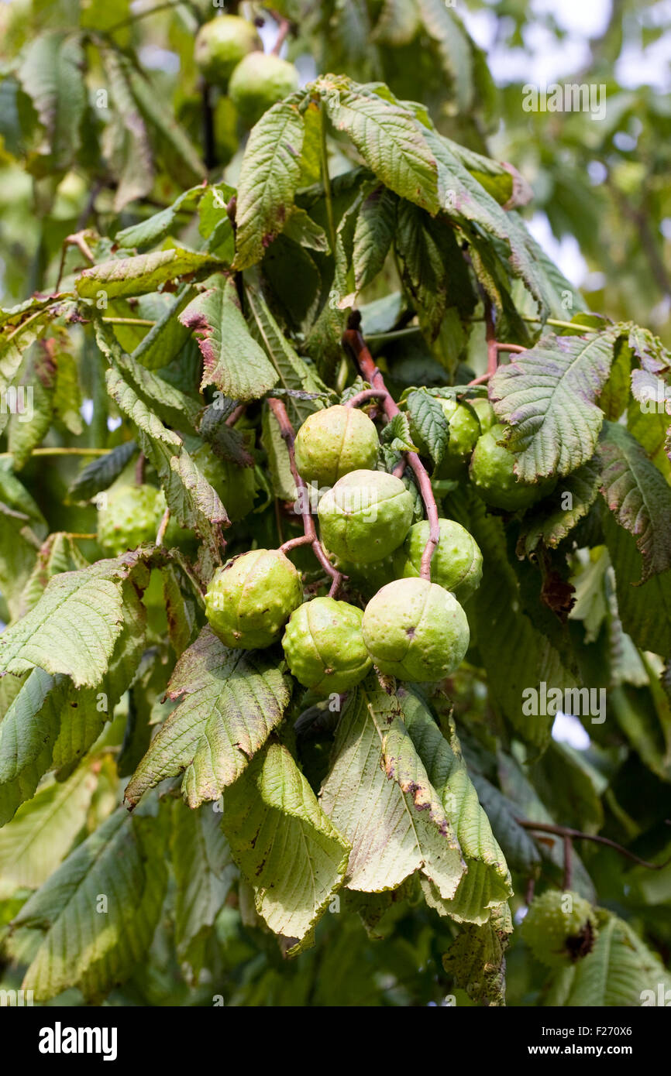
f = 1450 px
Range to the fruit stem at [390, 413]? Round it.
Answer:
Roughly 0.68 meters.
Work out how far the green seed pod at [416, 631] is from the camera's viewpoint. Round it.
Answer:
Roughly 0.58 meters.
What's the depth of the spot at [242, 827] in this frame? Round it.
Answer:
Roughly 0.65 meters.
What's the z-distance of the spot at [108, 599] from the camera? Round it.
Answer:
Roughly 0.66 meters.
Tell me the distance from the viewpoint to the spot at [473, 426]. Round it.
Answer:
Roughly 0.69 meters.
